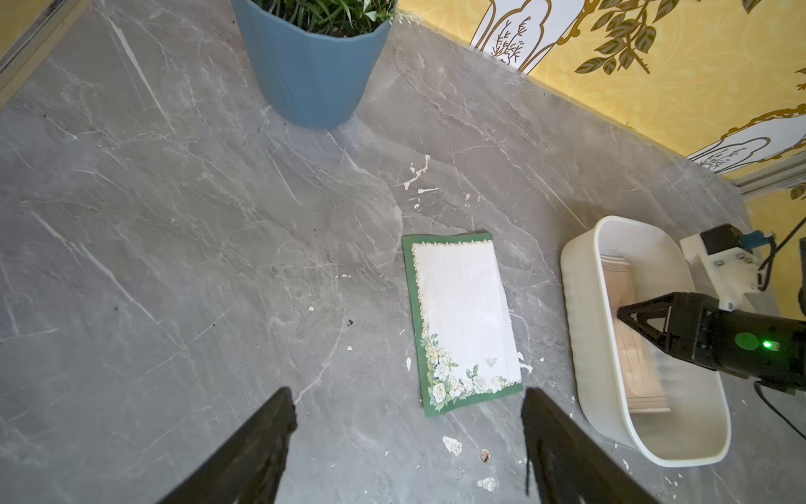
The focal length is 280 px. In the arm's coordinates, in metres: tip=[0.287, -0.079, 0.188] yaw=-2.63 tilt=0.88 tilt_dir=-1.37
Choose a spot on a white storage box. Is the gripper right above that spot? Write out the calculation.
White storage box: at (571, 279)
Spot straight below the gripper: (338, 373)
Gap right in the image ~ 0.274 m
Gap up in the image ~ 0.095 m
Image right, in the arm's axes = (cos(yaw), sin(yaw)) = (cos(-2.63), sin(-2.63)) = (-0.872, -0.490)
Image up, in the arm's axes = (-sin(yaw), cos(yaw)) = (0.490, -0.872)
Move = gap right * image right + gap up * image up = 0.274 * (-0.872, -0.490) + 0.095 * (0.490, -0.872) = (-0.192, -0.217) m
New position = tip + move = (0.287, -0.079) + (-0.192, -0.217) = (0.095, -0.296) m
Length of the move = sqrt((-0.192)**2 + (-0.217)**2) = 0.290 m
Lined up (within 0.02 m)? 0.290 >= 0.02, so no
